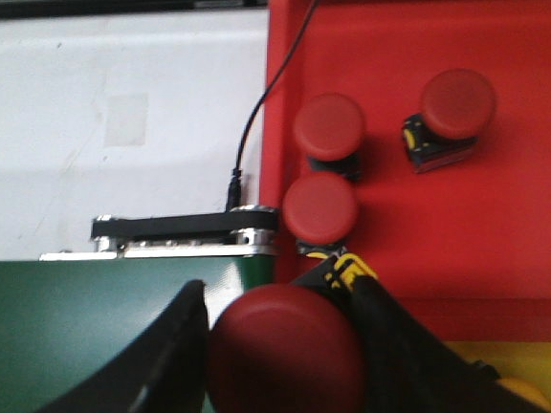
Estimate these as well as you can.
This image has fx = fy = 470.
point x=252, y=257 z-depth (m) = 0.245
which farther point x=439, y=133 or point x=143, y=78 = point x=143, y=78
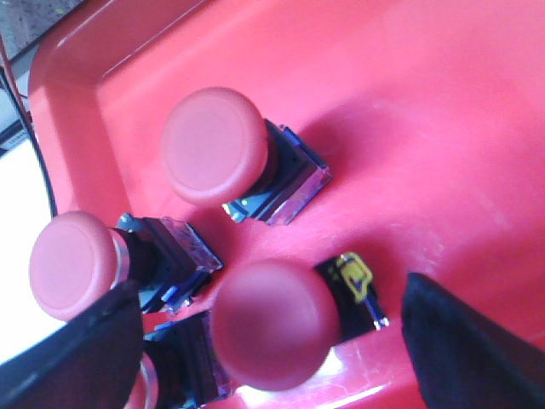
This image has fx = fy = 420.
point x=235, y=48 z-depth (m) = 0.228
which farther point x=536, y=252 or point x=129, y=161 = point x=129, y=161
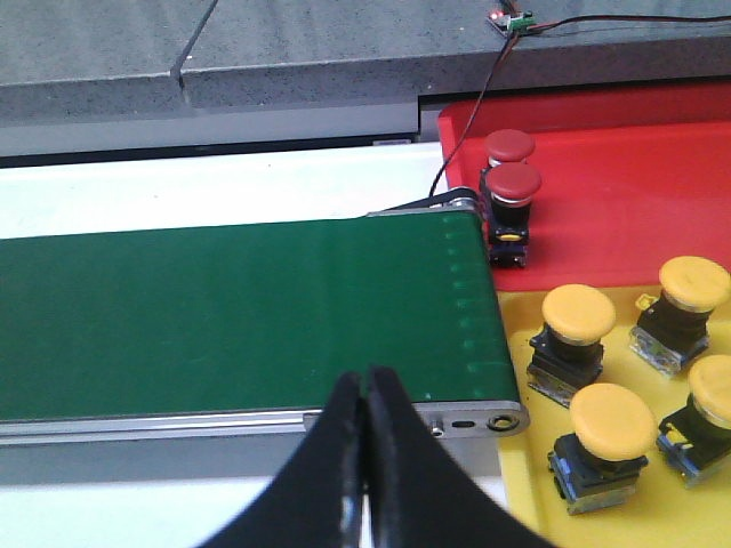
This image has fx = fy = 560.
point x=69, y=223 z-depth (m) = 0.533
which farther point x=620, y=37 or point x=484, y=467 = point x=620, y=37
